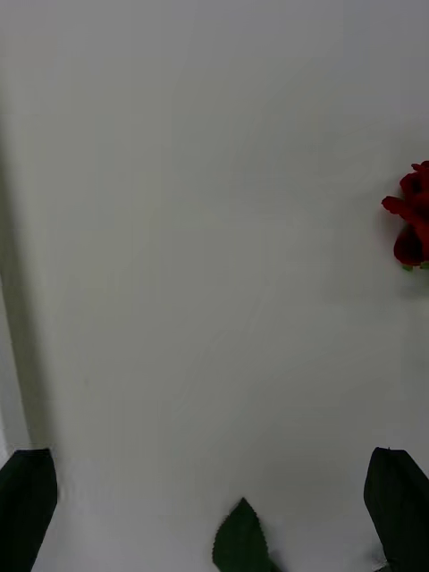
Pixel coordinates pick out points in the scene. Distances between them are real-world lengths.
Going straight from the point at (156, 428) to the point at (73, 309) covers 0.110 m.
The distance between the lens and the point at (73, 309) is 0.260 m.
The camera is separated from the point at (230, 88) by 0.236 m.
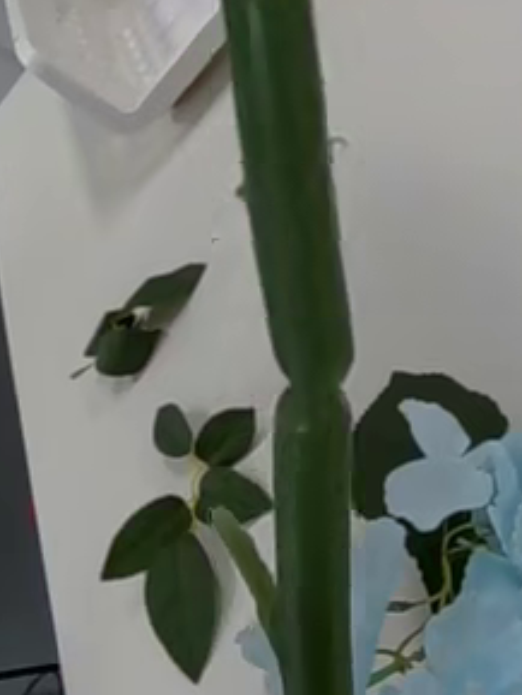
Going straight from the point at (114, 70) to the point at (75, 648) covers 0.466 m.
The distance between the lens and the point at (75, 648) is 0.569 m.
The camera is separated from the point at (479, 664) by 0.269 m.
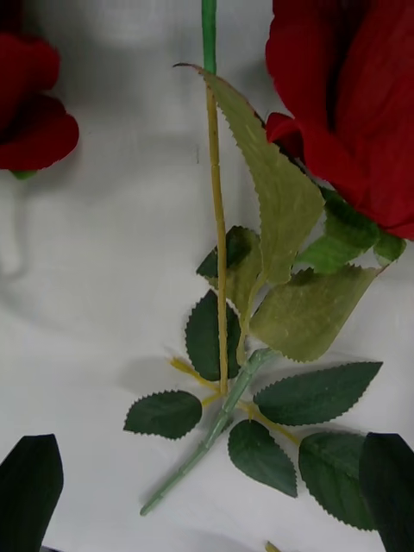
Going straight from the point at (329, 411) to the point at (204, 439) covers 0.073 m.
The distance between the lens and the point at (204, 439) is 0.190 m.
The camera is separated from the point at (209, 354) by 0.162 m.
